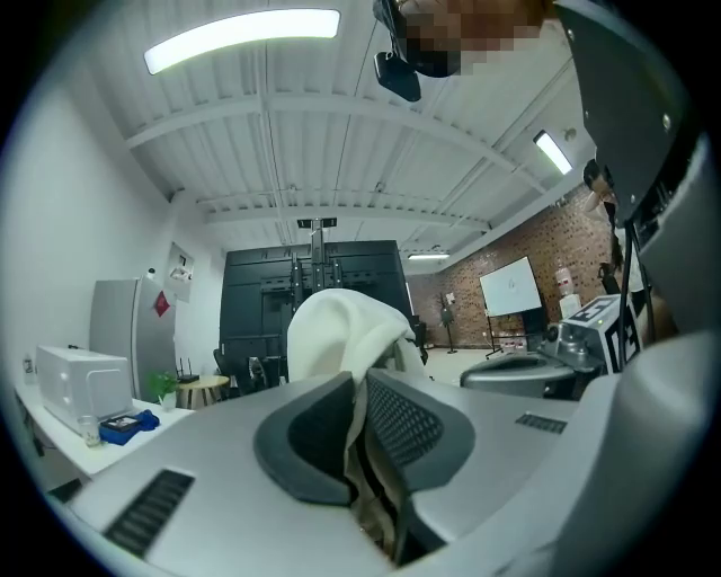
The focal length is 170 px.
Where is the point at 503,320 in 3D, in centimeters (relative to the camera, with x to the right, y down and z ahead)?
(345.8, 82.0, 342.8)

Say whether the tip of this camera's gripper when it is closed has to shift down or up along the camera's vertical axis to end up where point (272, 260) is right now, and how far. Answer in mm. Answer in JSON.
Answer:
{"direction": "up", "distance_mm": 250}

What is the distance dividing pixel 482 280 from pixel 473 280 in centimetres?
100.3

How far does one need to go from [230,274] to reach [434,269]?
5.86 meters

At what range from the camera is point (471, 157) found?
2.01 meters

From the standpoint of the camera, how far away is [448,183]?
103.08 inches

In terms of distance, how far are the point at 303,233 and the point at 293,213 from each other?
0.87 metres

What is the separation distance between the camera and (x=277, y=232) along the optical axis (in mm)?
3309

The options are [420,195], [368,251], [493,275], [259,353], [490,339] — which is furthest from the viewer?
[490,339]

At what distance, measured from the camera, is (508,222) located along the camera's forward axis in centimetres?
342.1

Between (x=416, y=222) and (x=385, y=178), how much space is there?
1.30m

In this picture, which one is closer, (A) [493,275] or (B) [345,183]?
(B) [345,183]

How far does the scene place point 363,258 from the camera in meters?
1.27

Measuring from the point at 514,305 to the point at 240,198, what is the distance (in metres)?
5.70

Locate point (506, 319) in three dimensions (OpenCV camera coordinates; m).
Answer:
(3.478, 0.778, 3.335)

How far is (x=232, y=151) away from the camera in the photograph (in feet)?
4.81

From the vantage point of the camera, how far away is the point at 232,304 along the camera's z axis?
1.05 metres

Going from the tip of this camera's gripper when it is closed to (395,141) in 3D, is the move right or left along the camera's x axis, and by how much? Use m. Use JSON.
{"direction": "right", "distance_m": 0.445}

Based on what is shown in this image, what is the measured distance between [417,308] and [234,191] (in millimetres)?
6316

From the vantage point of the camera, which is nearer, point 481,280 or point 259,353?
point 259,353

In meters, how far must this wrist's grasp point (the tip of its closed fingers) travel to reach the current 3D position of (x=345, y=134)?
2.48

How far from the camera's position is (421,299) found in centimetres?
622.4

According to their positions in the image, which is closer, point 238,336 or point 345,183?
point 238,336

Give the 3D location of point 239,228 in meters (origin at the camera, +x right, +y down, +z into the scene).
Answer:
(-2.415, -1.169, 2.846)

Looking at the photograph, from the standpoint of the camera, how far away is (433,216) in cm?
351.4

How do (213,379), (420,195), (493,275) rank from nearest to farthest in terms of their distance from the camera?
(213,379), (420,195), (493,275)

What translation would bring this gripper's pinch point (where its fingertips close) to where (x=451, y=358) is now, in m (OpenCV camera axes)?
(2.535, 1.990, 4.197)
